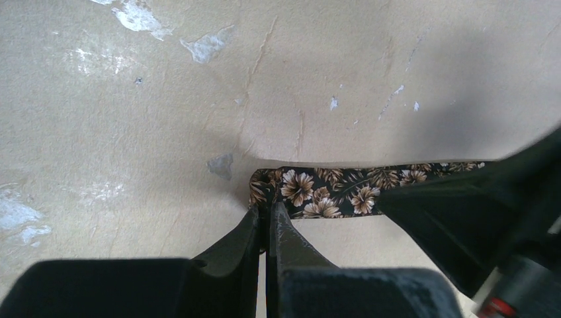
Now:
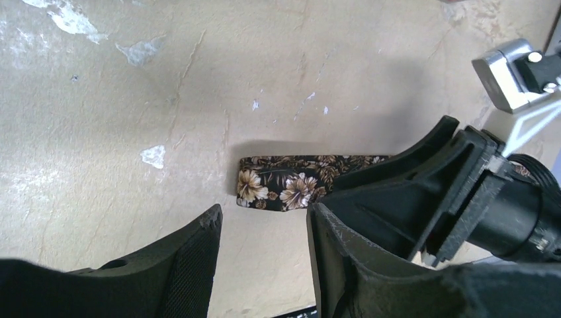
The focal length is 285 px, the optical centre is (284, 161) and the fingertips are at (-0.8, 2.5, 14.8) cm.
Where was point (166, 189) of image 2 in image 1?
[234, 204]
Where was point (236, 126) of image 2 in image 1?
[312, 129]
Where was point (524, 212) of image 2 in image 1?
out of view
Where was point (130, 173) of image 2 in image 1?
[196, 185]
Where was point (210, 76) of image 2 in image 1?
[282, 71]
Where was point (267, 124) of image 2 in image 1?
[347, 125]
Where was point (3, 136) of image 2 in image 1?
[71, 147]
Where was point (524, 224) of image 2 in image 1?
out of view
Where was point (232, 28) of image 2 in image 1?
[307, 12]
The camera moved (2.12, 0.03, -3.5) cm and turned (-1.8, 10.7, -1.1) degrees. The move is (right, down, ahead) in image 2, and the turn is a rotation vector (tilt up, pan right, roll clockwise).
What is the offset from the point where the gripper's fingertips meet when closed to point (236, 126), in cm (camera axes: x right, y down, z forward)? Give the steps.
Same point in image 1: (312, 129)
Lens distortion: small
Without the rotation = (312, 129) rotated by (1.8, -10.7, 1.1) degrees = (259, 120)
Shift in x = 259 - 236 = 23 px
Pixels from centre = 259 - 284 = -25 px
Depth = (focal length * move right - pixels from centre * move ahead) / shift = (285 * 2.12 - (-25) * (-3.5)) / 23 = (604.2 - 87.5) / 23 = 516.7 / 23 = 22.5 cm
Right of the camera = (x - centre x) * depth / focal length = (236 - 284) * 22.5 / 285 = -3.8 cm
Down from the camera = (y - centre y) * depth / focal length = (126 - 161) * 22.5 / 285 = -2.8 cm
From the fingertips = (right, down, depth) - fingertips = (-3.8, -2.8, 22.5) - (-0.8, 2.5, 14.8) = (-3.0, -5.3, 7.7) cm
If I closed now, would that point be between the fingertips? no
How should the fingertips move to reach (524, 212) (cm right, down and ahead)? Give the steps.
Same point in image 1: out of view, so can't triangulate
Estimated depth ~ 18.0 cm
Right of the camera ~ 15.3 cm
Down from the camera ~ 3.3 cm
From the fingertips = (right, down, depth) - fingertips = (15.3, 3.3, 18.0) - (-0.8, 2.5, 14.8) = (16.1, 0.8, 3.2) cm
If I closed now, would that point be between the fingertips? no
